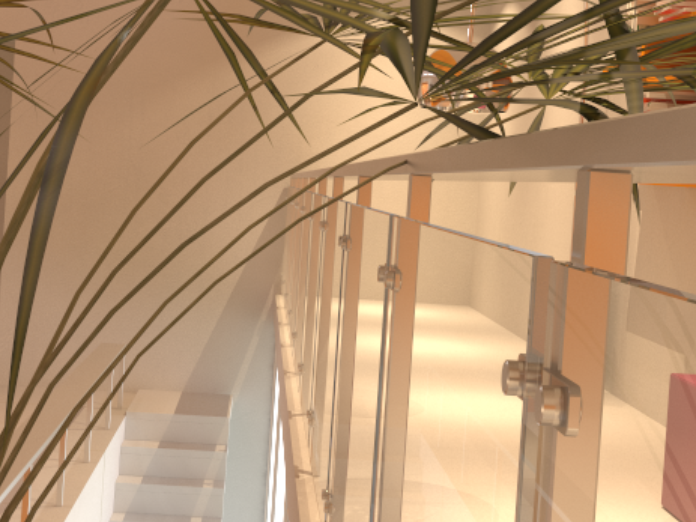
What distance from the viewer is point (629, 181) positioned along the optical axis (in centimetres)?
85

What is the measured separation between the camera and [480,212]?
32.3ft

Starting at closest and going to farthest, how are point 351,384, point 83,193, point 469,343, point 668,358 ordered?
point 668,358, point 469,343, point 351,384, point 83,193

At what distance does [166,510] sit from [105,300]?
1924 mm

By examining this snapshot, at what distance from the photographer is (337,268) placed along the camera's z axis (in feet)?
9.94

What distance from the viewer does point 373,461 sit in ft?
6.26

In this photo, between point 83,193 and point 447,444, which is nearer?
point 447,444

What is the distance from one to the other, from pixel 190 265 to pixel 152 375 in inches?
34.0

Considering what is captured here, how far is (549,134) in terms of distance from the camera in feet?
3.16

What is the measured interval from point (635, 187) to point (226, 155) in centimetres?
810

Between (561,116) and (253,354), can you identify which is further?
(253,354)

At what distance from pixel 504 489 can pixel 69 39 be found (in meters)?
9.23

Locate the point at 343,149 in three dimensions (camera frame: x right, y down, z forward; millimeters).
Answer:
(-35, -830, 9910)

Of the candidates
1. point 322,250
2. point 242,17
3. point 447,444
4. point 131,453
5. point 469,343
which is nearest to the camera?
point 469,343

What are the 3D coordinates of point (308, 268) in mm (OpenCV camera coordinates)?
(-138, 26, 4693)

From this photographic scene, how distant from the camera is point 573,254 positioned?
0.87m

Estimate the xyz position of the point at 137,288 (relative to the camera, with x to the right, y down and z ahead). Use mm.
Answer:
(-261, 33, 1650)

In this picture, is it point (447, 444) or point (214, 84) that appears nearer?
point (447, 444)

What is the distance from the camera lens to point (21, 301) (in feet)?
2.14

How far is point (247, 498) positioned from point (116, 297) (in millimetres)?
1794

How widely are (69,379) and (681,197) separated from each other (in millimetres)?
3801

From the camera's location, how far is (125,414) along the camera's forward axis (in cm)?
904

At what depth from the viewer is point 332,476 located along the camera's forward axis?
274 cm
